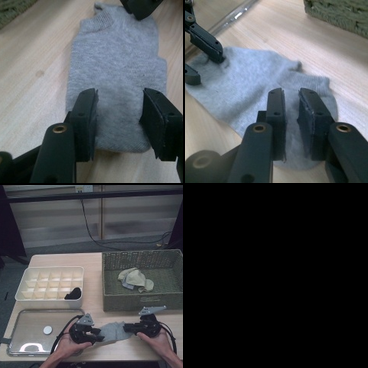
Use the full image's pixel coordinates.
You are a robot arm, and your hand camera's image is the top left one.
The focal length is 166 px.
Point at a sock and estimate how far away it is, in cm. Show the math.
Location: (117, 72)
Edges: (68, 72), (166, 84)
Span in pixels = sqrt((166 - 68)^2 + (84 - 72)^2) = 99 px
True span: about 6.7 cm
Distance = focal length * true span / span in pixels = 166 * 6.7 / 99 = 11.2 cm
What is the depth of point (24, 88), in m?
0.115
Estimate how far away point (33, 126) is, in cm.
10.5
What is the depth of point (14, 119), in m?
0.104
